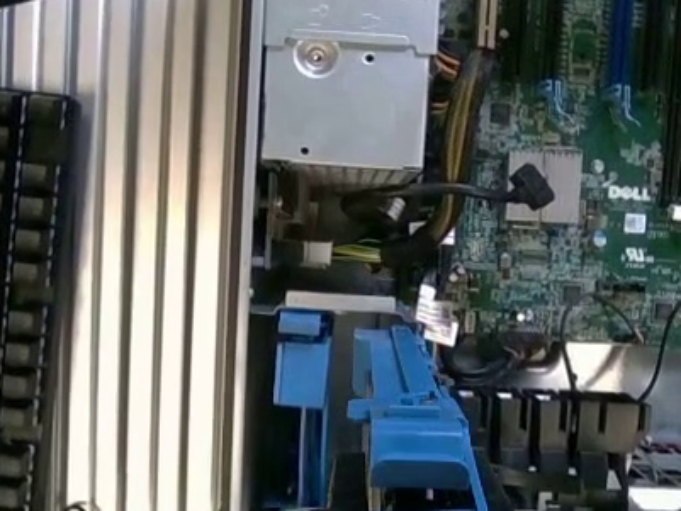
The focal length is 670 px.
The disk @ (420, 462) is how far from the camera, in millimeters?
Roughly 113 mm from the viewpoint.

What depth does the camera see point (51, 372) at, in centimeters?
Point (51, 372) sits about 42.2 cm away.

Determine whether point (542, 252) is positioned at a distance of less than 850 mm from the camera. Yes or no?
Yes

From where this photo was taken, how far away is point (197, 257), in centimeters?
It's 43.0 cm away.

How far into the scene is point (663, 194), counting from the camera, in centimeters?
40.5 cm, roughly.

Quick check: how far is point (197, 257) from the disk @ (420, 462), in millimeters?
Close to 336 mm.

